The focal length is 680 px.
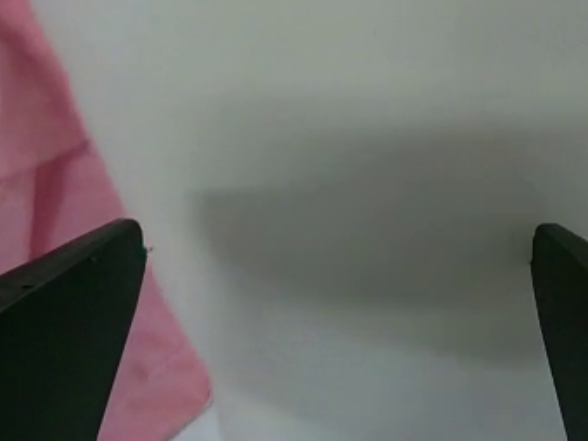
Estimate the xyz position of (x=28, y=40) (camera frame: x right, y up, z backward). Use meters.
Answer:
(-0.118, 0.080, -0.307)

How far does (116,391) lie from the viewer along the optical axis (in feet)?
1.256

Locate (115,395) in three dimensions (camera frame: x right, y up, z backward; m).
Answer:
(-0.094, -0.092, -0.384)

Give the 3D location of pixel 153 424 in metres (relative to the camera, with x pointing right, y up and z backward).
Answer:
(-0.074, -0.108, -0.384)

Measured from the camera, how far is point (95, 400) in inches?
5.23

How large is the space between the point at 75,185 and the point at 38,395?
0.232m

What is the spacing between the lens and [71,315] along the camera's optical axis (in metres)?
0.121

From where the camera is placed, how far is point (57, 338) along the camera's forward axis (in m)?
0.116

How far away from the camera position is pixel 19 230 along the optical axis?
0.315m

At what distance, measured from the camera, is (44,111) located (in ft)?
0.963

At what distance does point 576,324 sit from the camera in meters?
0.117

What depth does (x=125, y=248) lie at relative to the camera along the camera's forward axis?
0.474 feet

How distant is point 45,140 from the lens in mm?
297
